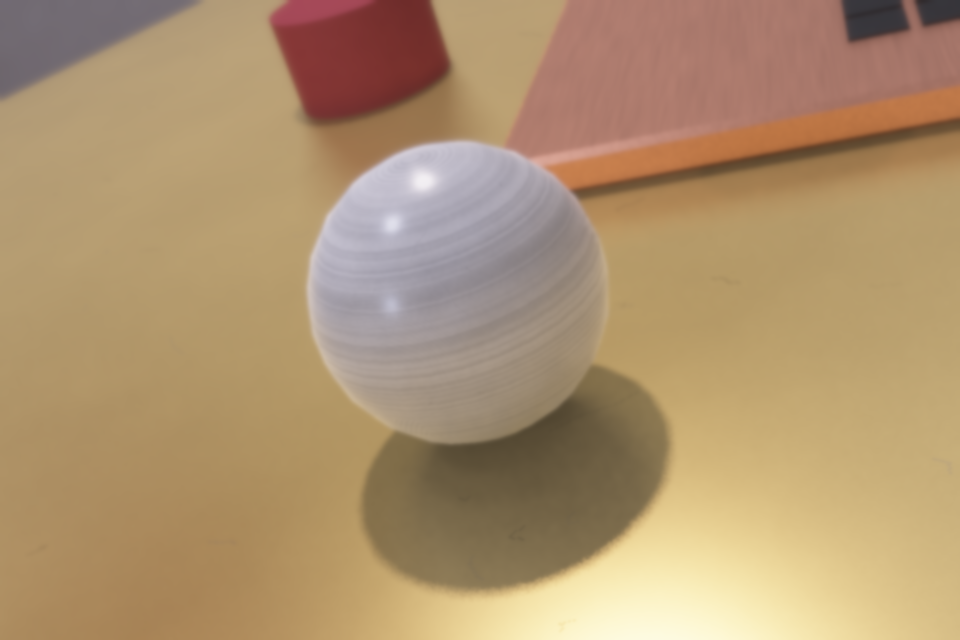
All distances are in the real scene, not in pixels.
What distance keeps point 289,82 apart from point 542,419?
0.30 metres

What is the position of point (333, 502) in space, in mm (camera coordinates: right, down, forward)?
(-28, 35, 230)

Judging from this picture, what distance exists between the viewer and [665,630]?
177mm

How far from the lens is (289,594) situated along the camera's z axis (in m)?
0.21

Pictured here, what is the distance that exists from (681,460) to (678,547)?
22 mm

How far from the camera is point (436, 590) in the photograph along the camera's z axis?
20.0cm

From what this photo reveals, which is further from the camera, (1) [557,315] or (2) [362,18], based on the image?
(2) [362,18]

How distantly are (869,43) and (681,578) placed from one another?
18.8 centimetres

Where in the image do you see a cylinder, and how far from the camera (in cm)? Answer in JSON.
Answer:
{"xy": [358, 52], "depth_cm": 42.2}

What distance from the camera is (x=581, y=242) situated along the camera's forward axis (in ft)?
0.69

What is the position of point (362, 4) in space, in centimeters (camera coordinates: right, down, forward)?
(-4.1, -11.0, 41.7)

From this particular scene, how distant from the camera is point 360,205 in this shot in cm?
20.9

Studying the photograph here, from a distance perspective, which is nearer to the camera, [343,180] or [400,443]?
[400,443]

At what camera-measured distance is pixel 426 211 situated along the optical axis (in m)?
0.20

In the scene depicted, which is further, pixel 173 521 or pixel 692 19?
pixel 692 19

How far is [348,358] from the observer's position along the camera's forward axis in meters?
0.21

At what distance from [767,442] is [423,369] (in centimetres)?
6.1

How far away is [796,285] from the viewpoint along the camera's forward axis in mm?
248
